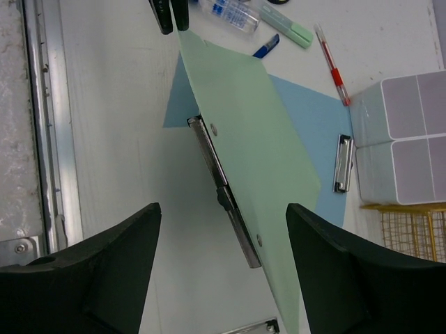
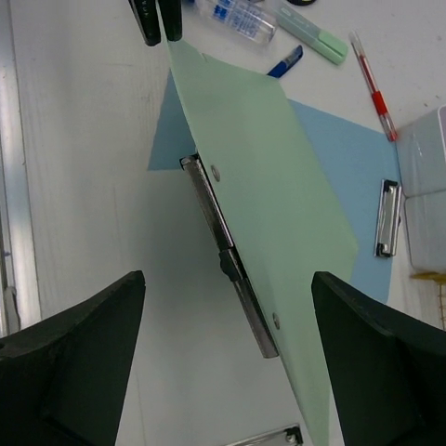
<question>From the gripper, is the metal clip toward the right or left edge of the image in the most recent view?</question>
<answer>right</answer>
